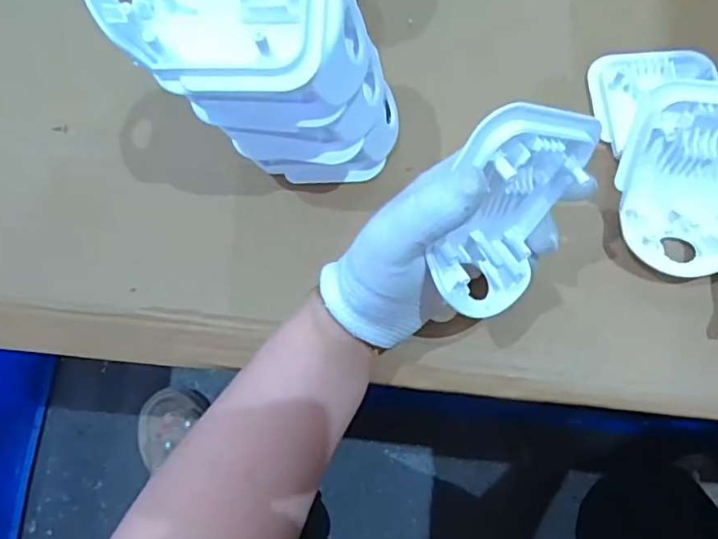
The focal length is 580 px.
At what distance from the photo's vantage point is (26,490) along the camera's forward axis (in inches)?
33.22

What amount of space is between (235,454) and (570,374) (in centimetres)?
20.3

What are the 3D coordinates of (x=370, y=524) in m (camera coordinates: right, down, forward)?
(0.018, 0.363, 0.801)

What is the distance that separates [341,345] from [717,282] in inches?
9.46

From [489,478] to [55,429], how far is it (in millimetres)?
641

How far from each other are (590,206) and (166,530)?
31.6 centimetres

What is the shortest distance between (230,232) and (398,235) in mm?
153

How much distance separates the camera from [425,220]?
0.853ft

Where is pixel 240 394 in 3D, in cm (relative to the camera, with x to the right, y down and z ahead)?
(-6.6, 7.1, 32.9)

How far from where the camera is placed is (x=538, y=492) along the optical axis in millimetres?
785

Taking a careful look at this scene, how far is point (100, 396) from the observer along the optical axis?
87.3 cm

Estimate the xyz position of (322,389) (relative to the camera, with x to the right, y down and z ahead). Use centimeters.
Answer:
(-1.9, 6.7, 32.1)

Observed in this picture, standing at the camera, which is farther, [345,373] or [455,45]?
[455,45]

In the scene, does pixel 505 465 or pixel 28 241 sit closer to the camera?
pixel 28 241

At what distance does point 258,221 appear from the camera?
0.389 meters

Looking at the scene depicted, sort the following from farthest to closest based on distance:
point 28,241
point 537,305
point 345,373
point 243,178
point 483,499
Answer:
point 483,499
point 28,241
point 243,178
point 537,305
point 345,373

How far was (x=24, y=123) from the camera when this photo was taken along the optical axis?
500mm

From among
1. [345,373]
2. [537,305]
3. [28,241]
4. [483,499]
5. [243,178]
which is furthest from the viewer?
[483,499]

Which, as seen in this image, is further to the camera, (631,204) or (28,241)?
(28,241)

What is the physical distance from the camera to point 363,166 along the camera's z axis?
0.397 meters

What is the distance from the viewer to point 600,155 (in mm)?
389

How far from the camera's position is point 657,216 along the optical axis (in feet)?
1.166

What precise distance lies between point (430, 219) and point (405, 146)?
0.524 feet
